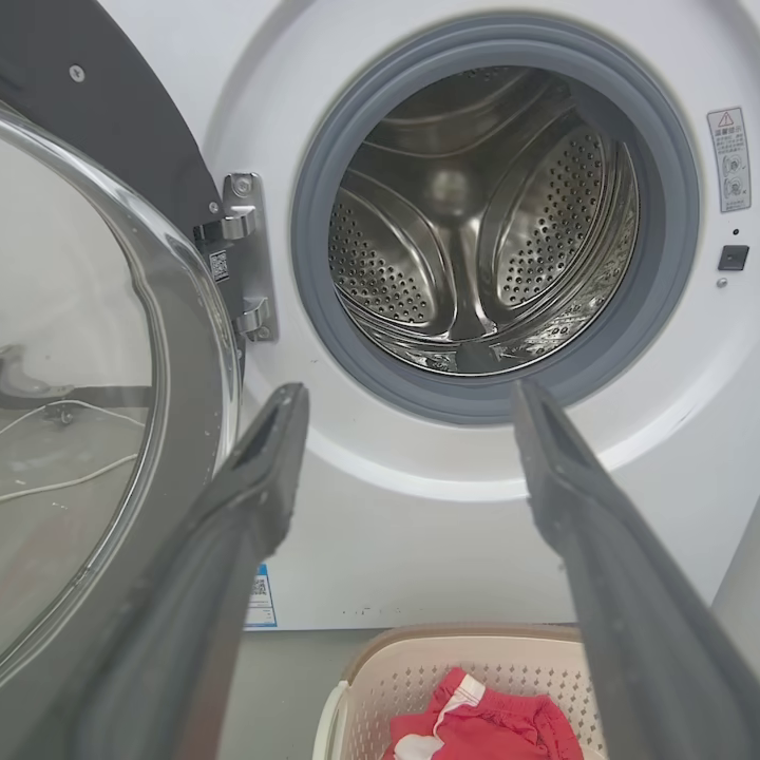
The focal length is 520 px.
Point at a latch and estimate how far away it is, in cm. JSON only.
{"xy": [229, 239], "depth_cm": 38.6}
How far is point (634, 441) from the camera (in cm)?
51.6
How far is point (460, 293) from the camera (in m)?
0.855
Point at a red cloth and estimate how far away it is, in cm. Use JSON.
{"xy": [482, 724], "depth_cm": 46.6}
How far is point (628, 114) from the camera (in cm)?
38.7
